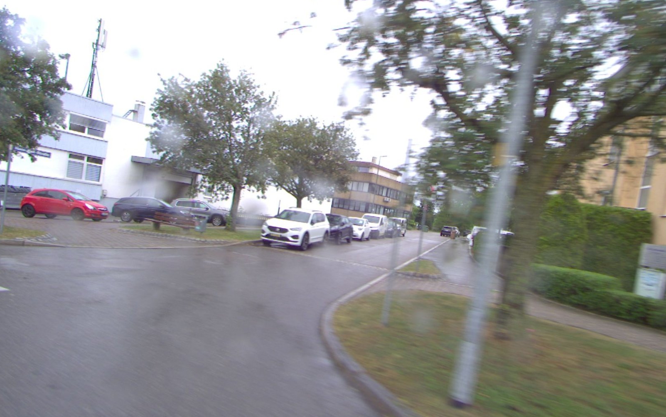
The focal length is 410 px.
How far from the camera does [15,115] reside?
41.2ft

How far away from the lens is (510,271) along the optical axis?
5.29 meters

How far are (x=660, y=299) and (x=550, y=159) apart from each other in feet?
16.5

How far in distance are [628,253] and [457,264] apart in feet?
23.0

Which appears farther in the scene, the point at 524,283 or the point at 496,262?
the point at 524,283

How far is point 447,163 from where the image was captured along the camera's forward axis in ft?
15.9

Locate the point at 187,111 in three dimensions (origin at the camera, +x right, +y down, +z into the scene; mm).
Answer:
(-6241, -3989, 18000)

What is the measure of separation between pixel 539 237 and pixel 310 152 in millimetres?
19485

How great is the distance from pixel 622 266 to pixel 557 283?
17.6 feet

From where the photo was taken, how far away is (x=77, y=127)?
35465 millimetres

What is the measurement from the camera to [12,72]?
12133 millimetres

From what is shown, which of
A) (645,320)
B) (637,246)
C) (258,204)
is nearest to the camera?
(645,320)

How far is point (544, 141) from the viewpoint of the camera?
5.28m

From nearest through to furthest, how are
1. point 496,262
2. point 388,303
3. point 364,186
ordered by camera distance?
point 496,262
point 388,303
point 364,186

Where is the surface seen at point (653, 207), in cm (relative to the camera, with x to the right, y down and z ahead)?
(1196, -4, 1495)

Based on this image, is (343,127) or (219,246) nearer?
(343,127)

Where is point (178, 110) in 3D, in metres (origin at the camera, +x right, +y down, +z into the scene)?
(-6.38, -3.88, 17.34)

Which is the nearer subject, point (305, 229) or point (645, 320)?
point (645, 320)

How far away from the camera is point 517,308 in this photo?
5158 millimetres

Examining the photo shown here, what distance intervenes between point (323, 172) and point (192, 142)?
8.04 metres

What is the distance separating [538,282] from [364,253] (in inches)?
330

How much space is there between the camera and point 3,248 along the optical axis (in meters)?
10.0

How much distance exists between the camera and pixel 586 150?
5.29 metres
